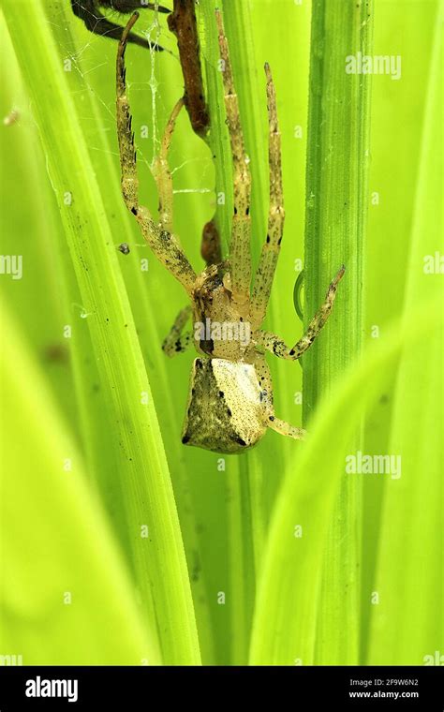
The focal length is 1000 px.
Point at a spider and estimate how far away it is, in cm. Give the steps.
Position in the image: (221, 284)
Endpoints: (135, 14), (247, 445)
Size in pixels = sqrt((247 - 135)**2 + (445 - 14)**2) = 445 px
Real size ~ 1.6 cm
Distance from the camera = focal length * real size / size in pixels = 1000 * 1.6 / 445 = 3.6 cm
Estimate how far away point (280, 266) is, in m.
0.037
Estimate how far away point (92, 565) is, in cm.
3.1
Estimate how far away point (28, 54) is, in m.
0.030
